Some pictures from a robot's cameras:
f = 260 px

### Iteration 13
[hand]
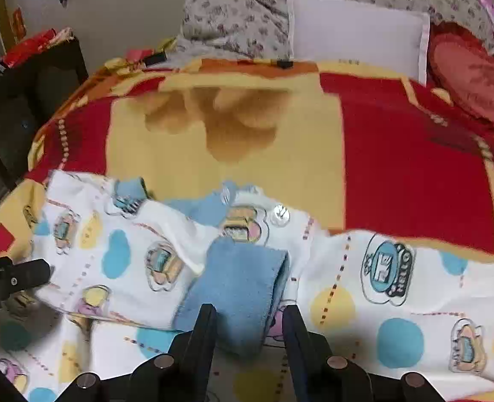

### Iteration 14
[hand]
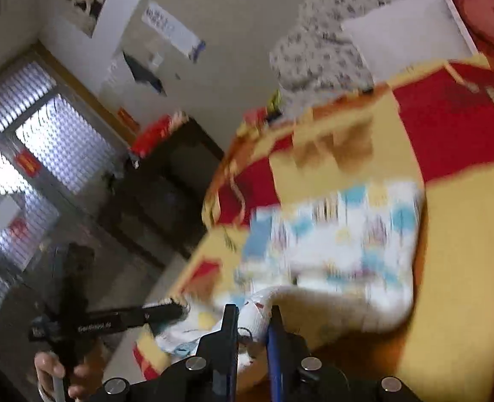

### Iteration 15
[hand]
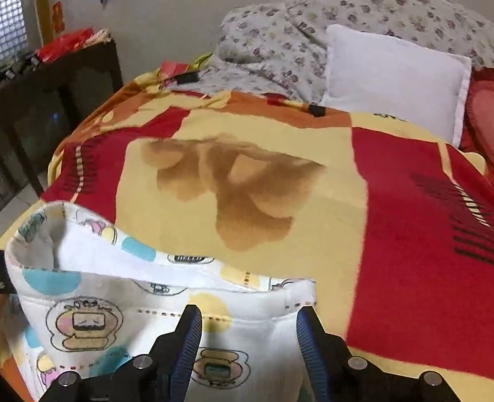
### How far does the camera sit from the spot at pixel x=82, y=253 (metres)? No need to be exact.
0.18 meters

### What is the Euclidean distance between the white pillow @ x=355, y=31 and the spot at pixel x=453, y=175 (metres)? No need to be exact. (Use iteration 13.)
0.58 meters

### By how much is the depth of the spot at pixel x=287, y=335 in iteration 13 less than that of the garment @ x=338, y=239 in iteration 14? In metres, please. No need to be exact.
0.16 meters

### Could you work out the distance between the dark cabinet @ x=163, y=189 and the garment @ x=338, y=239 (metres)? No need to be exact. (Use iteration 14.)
2.38 meters

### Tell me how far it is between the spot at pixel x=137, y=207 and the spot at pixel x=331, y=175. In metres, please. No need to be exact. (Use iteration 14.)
1.49 meters

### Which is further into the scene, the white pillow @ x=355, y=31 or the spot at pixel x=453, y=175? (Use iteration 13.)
the white pillow @ x=355, y=31

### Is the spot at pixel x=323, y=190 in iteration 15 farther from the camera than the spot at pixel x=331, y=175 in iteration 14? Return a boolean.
false

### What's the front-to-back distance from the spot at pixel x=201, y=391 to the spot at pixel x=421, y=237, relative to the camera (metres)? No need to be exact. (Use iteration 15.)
0.04 meters

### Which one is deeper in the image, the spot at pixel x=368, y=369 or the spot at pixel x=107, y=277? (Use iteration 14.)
the spot at pixel x=107, y=277

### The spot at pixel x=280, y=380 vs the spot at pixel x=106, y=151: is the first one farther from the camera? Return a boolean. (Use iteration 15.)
false

